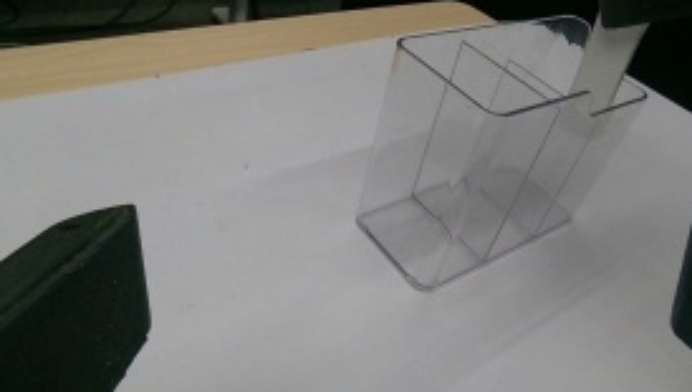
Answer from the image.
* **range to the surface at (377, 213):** 27.4 cm
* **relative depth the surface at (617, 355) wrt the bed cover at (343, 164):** not in frame
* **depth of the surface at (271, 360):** 22.2 cm
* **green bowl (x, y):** not in this picture
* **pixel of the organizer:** (488, 150)
